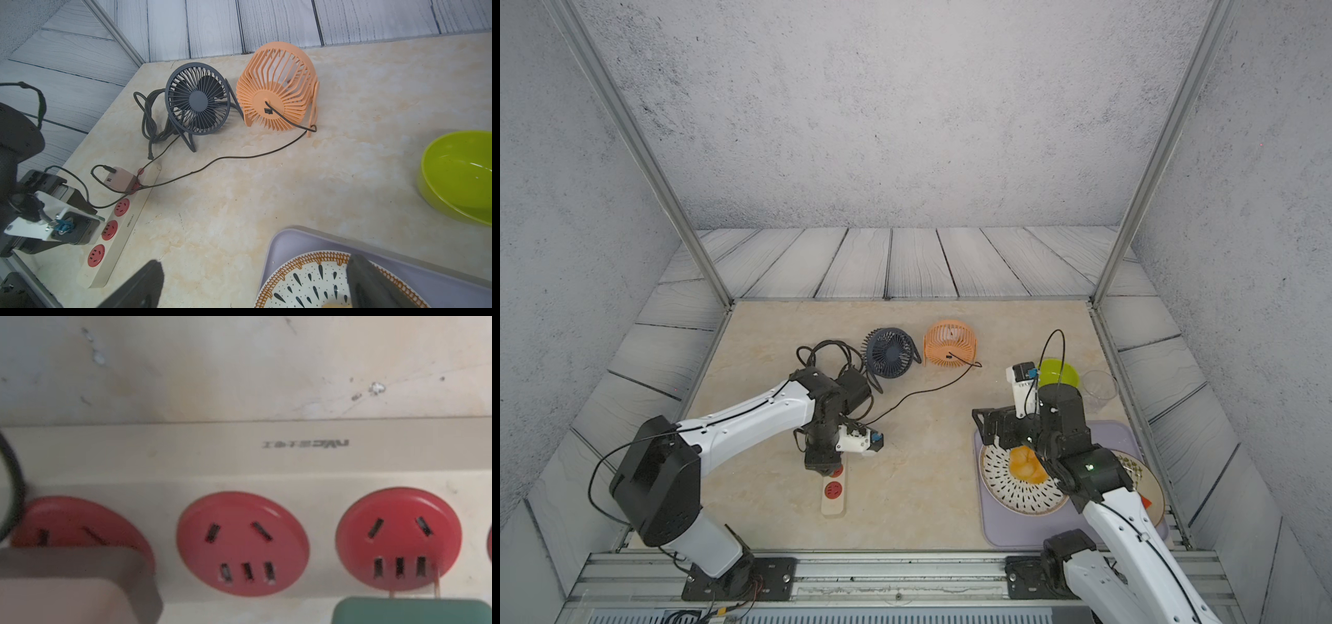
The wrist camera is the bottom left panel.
How far away does the spot at (237, 421) sit from the point where this was shot?
I'd say 13.7 centimetres.

Check: the spot at (278, 617) nearer than 37 centimetres to camera? (Y/N)
Y.

What's the depth to the cream power strip near (431, 456)?
Estimated at 10.3 centimetres.

